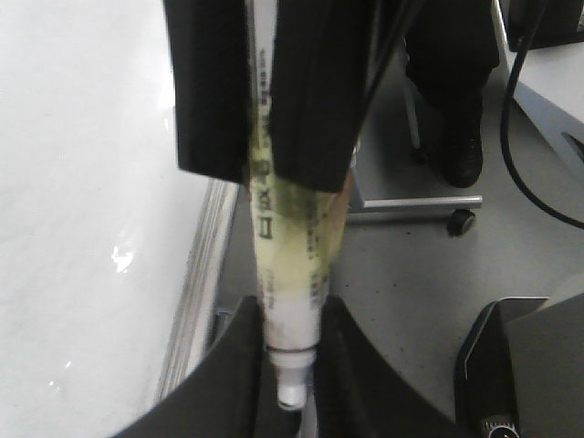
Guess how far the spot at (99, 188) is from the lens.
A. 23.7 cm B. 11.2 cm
A

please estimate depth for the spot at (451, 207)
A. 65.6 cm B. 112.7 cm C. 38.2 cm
B

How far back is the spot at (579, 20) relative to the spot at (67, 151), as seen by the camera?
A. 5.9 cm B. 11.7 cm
B

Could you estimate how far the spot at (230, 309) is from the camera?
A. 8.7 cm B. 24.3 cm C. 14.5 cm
B

